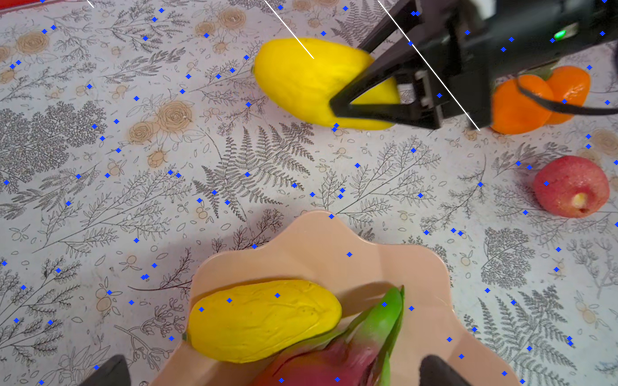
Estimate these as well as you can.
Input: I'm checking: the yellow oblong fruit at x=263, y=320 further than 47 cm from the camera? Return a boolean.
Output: false
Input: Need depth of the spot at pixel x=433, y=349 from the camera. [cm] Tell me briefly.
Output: Depth: 24.4 cm.
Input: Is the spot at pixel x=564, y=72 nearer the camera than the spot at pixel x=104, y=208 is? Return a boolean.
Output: false
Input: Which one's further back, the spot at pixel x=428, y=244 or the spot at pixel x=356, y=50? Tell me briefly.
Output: Looks like the spot at pixel x=428, y=244.
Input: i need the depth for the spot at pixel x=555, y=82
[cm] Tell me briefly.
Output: 35.9 cm.
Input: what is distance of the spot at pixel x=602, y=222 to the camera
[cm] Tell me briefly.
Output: Looks like 35.2 cm.
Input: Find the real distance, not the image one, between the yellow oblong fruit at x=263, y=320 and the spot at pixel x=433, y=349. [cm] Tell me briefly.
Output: Around 13.8 cm.
